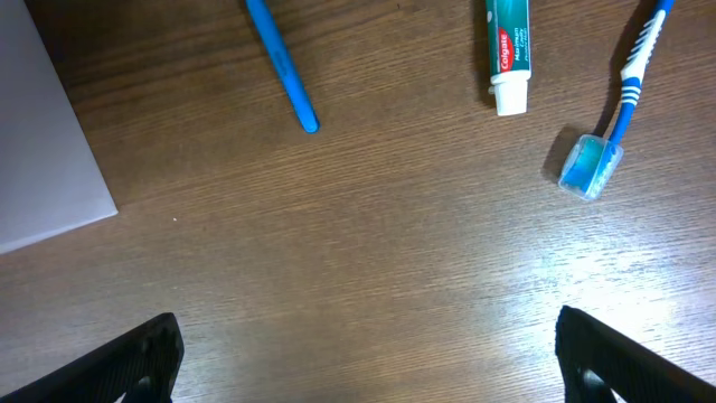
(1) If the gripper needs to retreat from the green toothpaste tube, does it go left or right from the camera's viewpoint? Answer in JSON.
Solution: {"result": "left"}
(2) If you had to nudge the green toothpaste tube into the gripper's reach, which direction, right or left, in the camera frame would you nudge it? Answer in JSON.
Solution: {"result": "left"}
